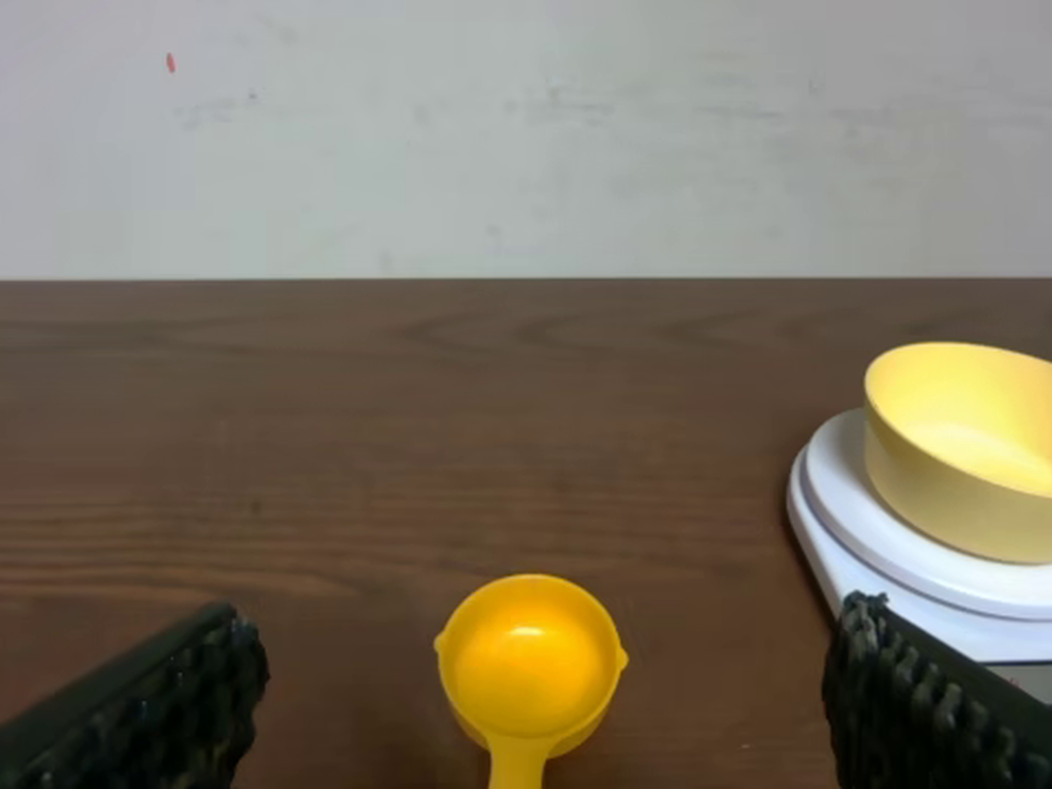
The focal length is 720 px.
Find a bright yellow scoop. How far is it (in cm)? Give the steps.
Pixel: (533, 658)
Opposite edges: (494, 581), (571, 748)
Apparent size = √((571 - 494)² + (748 - 581)²) = 184 px
Real size ≈ 6.6 cm
Depth = focal length × real size / apparent size = 720 × 6.6 / 184 = 25.8 cm
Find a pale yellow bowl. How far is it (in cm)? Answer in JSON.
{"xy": [1020, 459], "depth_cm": 33.9}
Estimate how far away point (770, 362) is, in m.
0.496
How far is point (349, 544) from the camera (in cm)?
33.3
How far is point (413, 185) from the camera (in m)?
0.564
